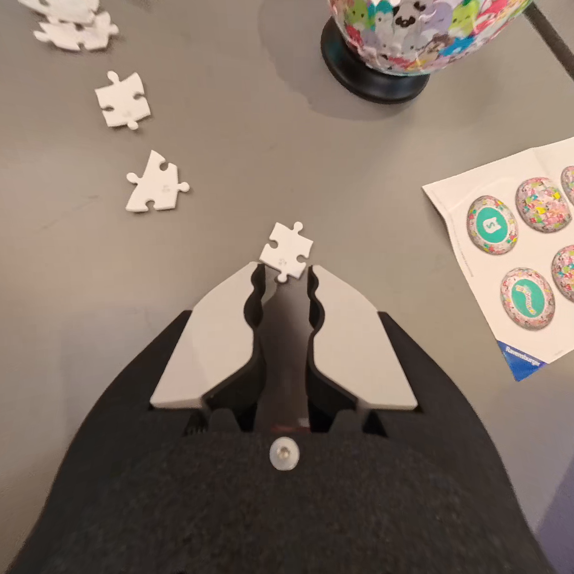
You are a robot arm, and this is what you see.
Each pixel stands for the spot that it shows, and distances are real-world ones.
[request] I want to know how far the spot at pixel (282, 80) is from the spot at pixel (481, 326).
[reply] 0.222 meters.
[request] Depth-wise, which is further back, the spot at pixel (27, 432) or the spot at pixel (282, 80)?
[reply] The spot at pixel (282, 80).
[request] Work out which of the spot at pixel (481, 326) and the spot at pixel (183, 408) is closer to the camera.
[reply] The spot at pixel (183, 408).
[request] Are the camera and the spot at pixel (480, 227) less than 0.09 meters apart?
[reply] Nope.
